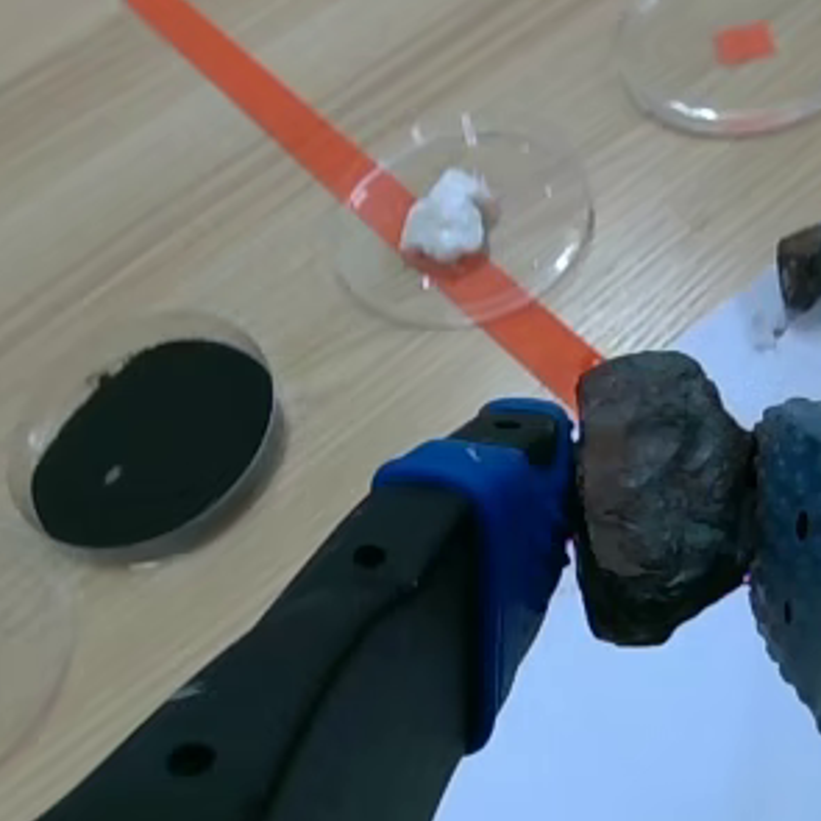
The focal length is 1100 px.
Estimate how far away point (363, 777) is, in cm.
9.2
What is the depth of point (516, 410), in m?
0.144
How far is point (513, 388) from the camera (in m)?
0.345
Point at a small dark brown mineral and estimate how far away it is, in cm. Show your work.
Pixel: (660, 449)
Opposite edges: (665, 354), (665, 641)
Size in pixels = 641 − 354 = 287 px
Actual size ≈ 3.7 cm
Depth = focal length × actual size ÷ size in pixels = 1100 × 3.7 ÷ 287 = 14.2 cm
